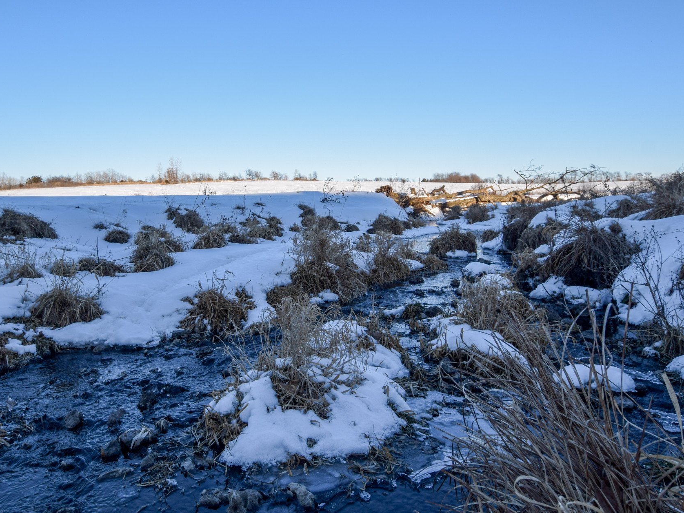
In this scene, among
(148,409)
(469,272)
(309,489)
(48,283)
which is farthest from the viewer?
(469,272)

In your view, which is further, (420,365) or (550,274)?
(550,274)

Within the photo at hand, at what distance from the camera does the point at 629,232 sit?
398 inches

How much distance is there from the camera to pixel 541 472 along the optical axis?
205 centimetres

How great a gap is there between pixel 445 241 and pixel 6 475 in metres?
12.8

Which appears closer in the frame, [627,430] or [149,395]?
[627,430]

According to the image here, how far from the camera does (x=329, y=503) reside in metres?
3.42

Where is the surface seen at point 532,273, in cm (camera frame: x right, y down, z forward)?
(427, 34, 1139)

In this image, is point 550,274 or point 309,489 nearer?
point 309,489

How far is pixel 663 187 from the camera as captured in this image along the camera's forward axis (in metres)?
13.0

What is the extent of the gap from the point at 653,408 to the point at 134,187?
73.9 feet

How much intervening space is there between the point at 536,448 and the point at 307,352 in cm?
268

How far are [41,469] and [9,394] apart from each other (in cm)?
171

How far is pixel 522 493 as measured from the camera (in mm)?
2113

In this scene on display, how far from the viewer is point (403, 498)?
3.51 m

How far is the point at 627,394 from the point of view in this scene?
16.0 ft

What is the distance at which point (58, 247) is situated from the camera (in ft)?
29.9

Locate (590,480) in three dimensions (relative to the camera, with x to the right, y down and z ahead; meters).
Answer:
(0.87, 0.79, 1.85)

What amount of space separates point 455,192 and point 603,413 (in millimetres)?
30796

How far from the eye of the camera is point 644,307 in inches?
295

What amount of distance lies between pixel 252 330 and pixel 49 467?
3.55 m

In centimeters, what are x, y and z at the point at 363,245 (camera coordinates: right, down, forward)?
(47, -30, 1158)

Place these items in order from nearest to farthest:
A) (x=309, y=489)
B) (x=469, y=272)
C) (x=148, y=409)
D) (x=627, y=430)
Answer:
(x=627, y=430) → (x=309, y=489) → (x=148, y=409) → (x=469, y=272)
